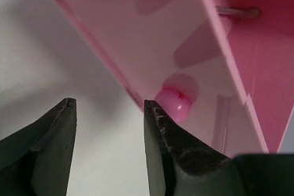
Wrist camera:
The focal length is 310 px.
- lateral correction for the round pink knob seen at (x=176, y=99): Right by 1.3 inches.
